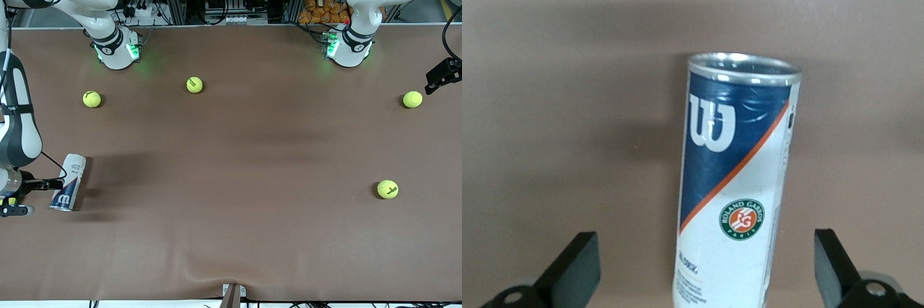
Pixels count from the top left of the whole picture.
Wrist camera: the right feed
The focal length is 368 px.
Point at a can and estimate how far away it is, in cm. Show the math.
Position in the image: (735, 190)
Edges: (680, 188), (782, 195)
Span in pixels = √((782 − 680)² + (195 − 188)²) = 102 px
Actual span ≈ 6.9 cm
Distance = focal length × actual span ÷ span in pixels = 368 × 6.9 ÷ 102 = 24.9 cm
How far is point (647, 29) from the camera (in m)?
0.269
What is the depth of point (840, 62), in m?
0.280
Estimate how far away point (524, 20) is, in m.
0.265
